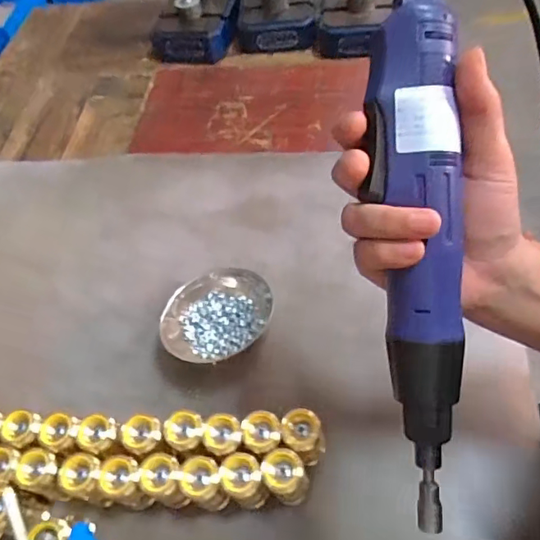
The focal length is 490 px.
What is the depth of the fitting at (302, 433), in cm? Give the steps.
Edge pixels: (305, 408), (305, 465)
Real size ≈ 4.6 cm
Size in the image = 465 - 408 = 57 px
Distance = focal length * real size / size in the image = 490 * 4.6 / 57 = 39.5 cm
